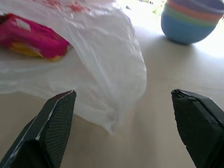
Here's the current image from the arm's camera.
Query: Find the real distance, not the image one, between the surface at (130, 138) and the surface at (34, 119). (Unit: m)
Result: Roughly 0.083 m.
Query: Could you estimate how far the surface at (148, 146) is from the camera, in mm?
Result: Approximately 117 mm.
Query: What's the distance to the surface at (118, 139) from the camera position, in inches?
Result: The surface at (118, 139) sits about 4.6 in away.
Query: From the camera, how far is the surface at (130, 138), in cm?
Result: 12.0 cm from the camera.
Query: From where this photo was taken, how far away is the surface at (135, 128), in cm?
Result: 12.7 cm from the camera.
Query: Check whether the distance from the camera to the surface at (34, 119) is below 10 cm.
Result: Yes
